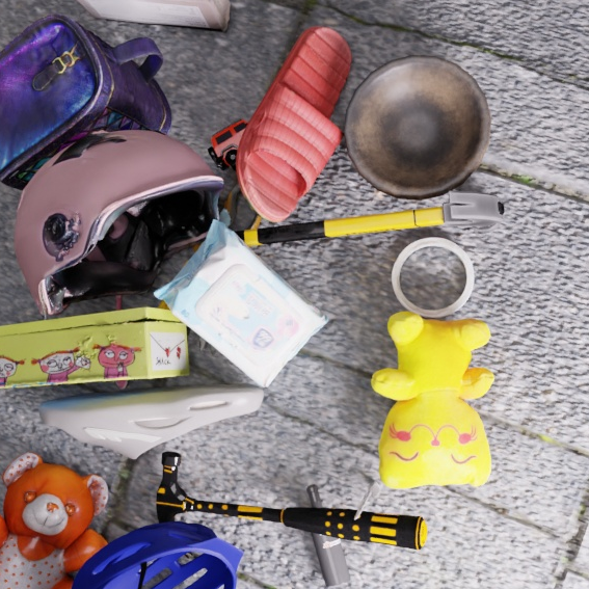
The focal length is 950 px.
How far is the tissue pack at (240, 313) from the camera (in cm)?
107.4
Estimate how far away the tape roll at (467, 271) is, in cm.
109.7
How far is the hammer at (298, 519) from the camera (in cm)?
107.3
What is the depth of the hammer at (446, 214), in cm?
106.1
